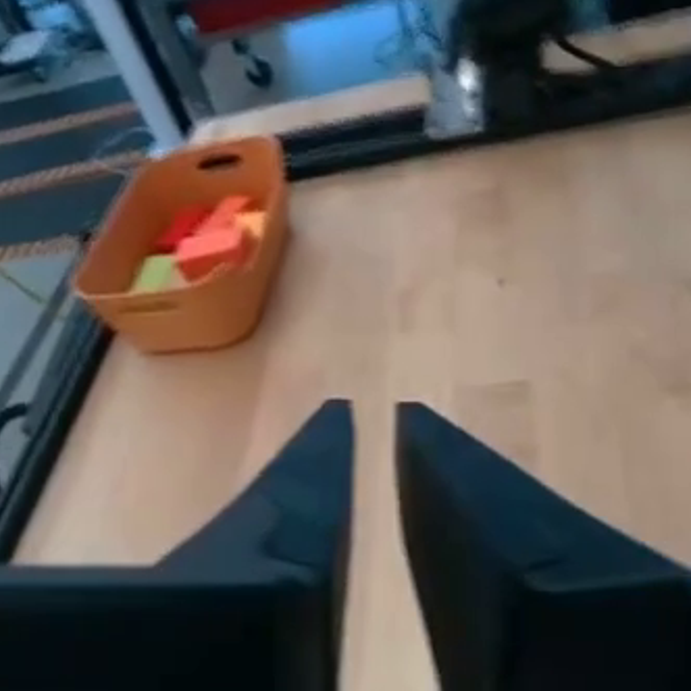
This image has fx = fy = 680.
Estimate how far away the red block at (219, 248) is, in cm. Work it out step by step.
Real size: about 6.2 cm
Endpoints: (178, 264), (248, 237)
Size in the image = sqrt((248 - 178)^2 + (264 - 237)^2) = 75 px
Depth = focal length * real size / size in the image = 680 * 6.2 / 75 = 56.2 cm
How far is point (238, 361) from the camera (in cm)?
52.7
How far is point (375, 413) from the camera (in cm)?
44.9
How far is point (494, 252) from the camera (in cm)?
52.1
